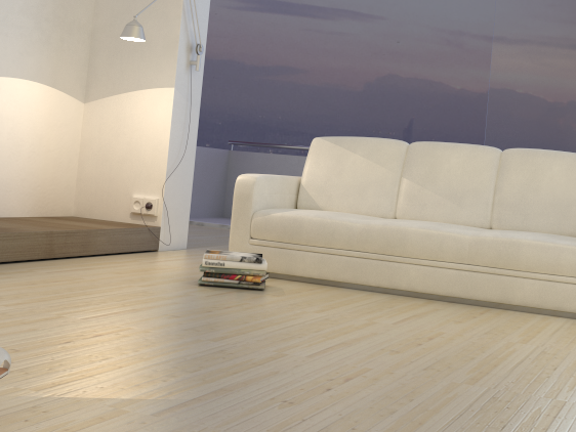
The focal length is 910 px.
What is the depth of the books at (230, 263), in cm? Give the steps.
Edge pixels: (201, 260), (267, 264)
True span ≈ 33.6 cm
Apparent span = √((267 - 201)² + (264 - 260)²) = 66 px
Depth = focal length × true span / apparent span = 910 × 33.6 / 66 = 463.3 cm
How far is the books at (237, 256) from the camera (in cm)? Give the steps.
Edge pixels: (203, 255), (262, 258)
True span ≈ 30.1 cm
Apparent span = √((262 - 203)² + (258 - 255)²) = 59 px
Depth = focal length × true span / apparent span = 910 × 30.1 / 59 = 464.3 cm
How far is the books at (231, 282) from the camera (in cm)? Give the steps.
Edge pixels: (199, 279), (264, 285)
True span ≈ 33.1 cm
Apparent span = √((264 - 199)² + (285 - 279)²) = 65 px
Depth = focal length × true span / apparent span = 910 × 33.1 / 65 = 463.4 cm
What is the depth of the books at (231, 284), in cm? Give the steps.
Edge pixels: (198, 281), (265, 285)
True span ≈ 34.0 cm
Apparent span = √((265 - 198)² + (285 - 281)²) = 67 px
Depth = focal length × true span / apparent span = 910 × 34.0 / 67 = 461.8 cm
